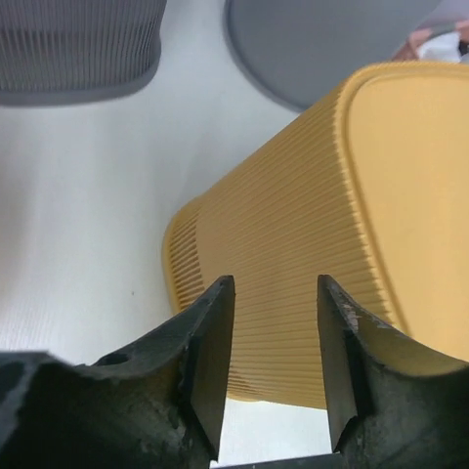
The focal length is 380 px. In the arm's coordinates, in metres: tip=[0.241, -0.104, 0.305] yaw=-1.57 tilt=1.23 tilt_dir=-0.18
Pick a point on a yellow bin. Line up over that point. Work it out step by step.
Yellow bin: pixel (416, 188)
Spot straight below the gripper: (151, 327)
Error right in the picture: about 0.082 m
Error up in the picture: about 0.057 m
Picture right, in the arm's axes = (cos(yaw), sin(yaw)) = (cos(-1.57), sin(-1.57)) = (0.001, -1.000)
Picture up, in the arm's axes = (-sin(yaw), cos(yaw)) = (1.000, 0.001)
Move = error right * picture right + error up * picture up = 0.082 * (0.001, -1.000) + 0.057 * (1.000, 0.001) = (0.057, -0.082) m
Goal = tip + move = (0.241, -0.104) + (0.057, -0.082) = (0.298, -0.186) m
Length of the move = sqrt(0.057^2 + (-0.082)^2) = 0.100 m
Lined up before the move (within 0.02 m)? 0.100 >= 0.02, so no
